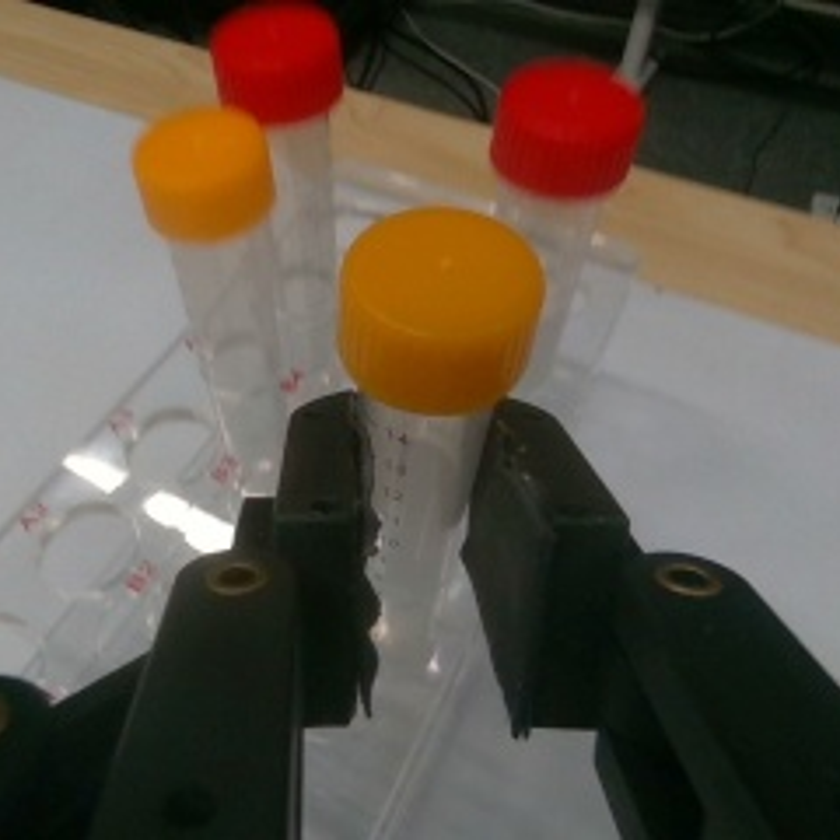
Compared to 3cm, is the orange cap at (442, 274) wider?
nope

depth check: the orange cap at (442, 274) vs the orange-capped tube at (201, 159), which is farther
orange-capped tube

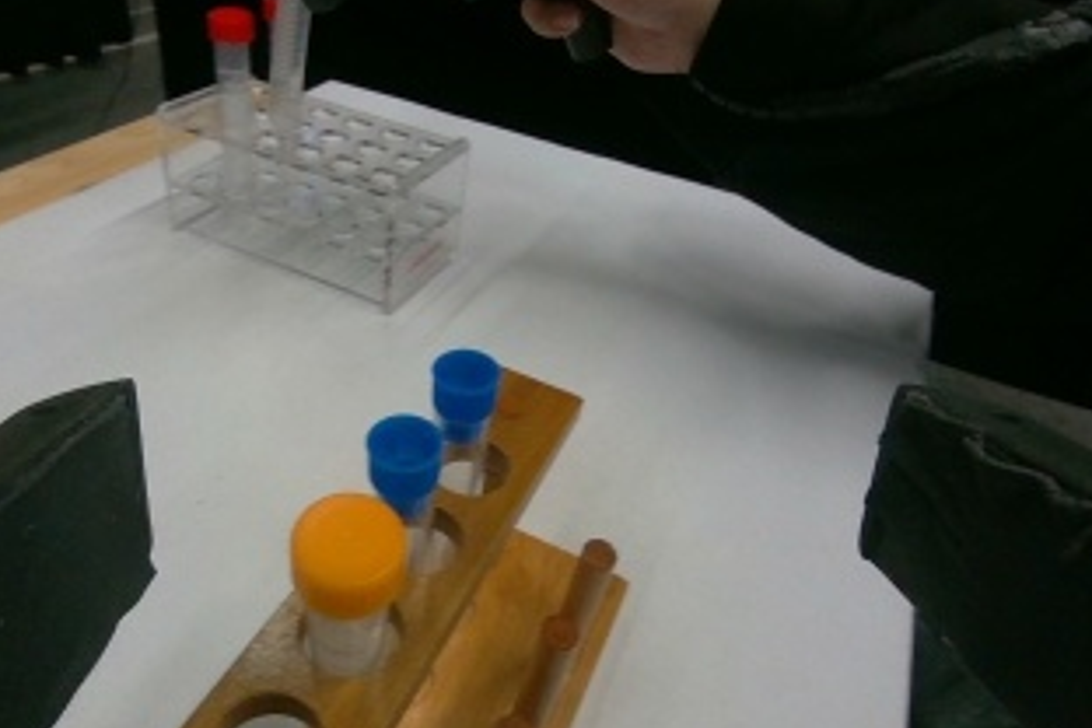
depth check: the blue cap at (404, 442) vs the orange-capped tube, which is farther
blue cap

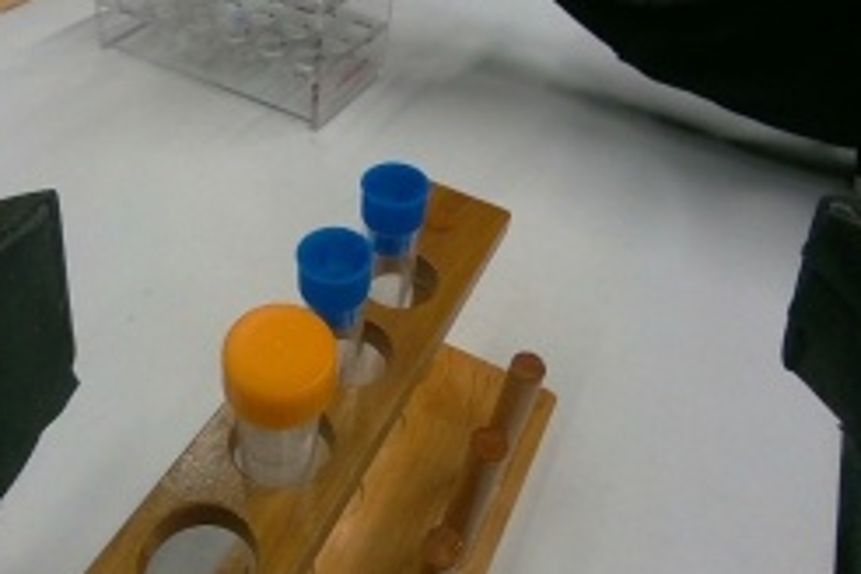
depth check: the orange-capped tube at (281, 341) vs the blue cap at (334, 253), which is farther
blue cap

